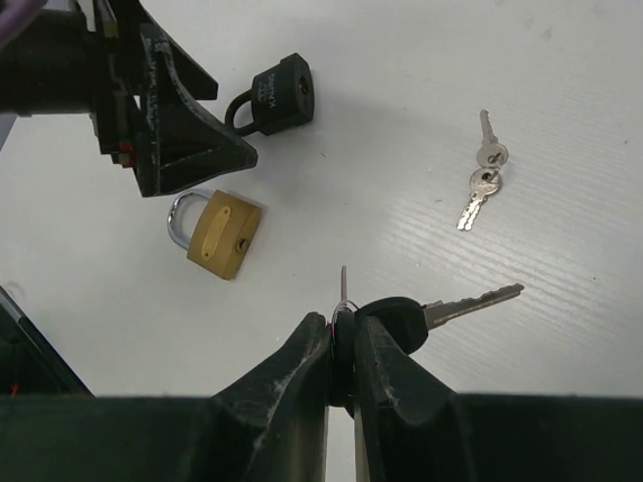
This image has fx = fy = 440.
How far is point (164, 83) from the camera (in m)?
0.232
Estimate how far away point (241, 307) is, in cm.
36.5
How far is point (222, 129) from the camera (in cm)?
28.5
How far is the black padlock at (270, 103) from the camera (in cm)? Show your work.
Actual size ≈ 5.3 cm
Edges: (260, 73), (279, 130)
Size in the image = √((279 − 260)² + (130 − 73)²) = 60 px
Distance from the camera = focal length × actual size ÷ size in the image = 440 × 5.3 ÷ 60 = 38.9 cm
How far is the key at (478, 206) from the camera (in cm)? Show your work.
Actual size ≈ 4.2 cm
Edges: (472, 228), (489, 167)
Size in the image = √((489 − 472)² + (228 − 167)²) = 63 px
Distance from the camera = focal length × actual size ÷ size in the image = 440 × 4.2 ÷ 63 = 29.3 cm
